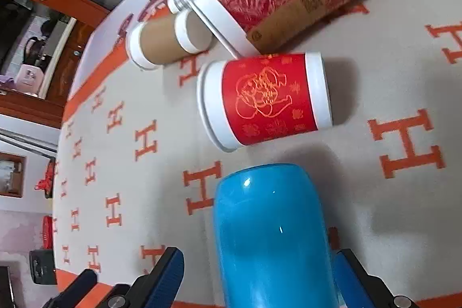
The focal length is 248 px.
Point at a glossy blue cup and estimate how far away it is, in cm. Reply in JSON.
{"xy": [273, 257], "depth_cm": 12.4}
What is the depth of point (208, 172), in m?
0.22
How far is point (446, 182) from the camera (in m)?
0.12
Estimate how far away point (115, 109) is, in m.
0.33
